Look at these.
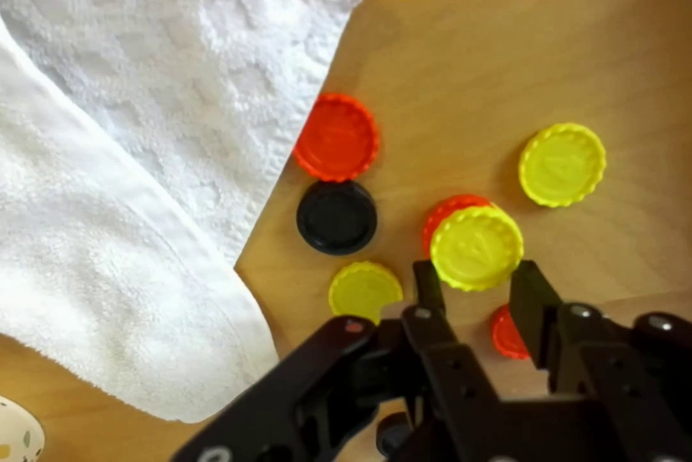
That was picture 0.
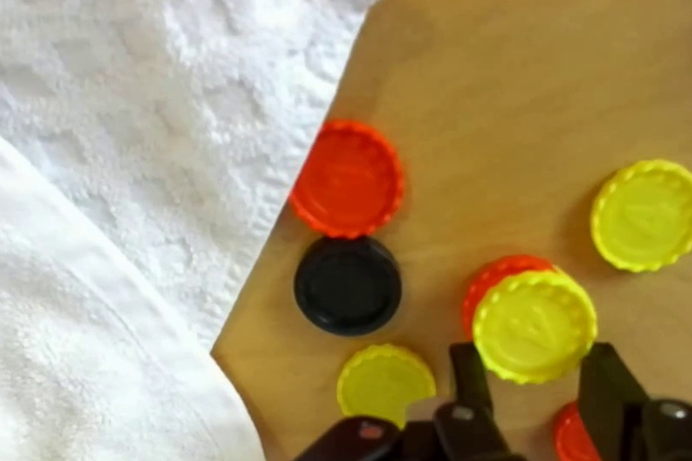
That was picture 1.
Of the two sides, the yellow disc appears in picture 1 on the right.
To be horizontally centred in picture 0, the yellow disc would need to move left.
